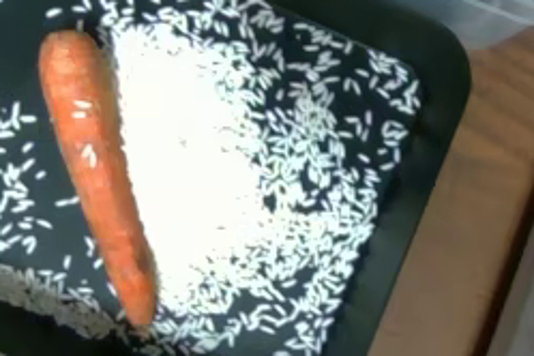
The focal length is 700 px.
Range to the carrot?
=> 28.4 centimetres.
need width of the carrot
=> 2.1 centimetres.
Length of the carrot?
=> 12.5 centimetres.
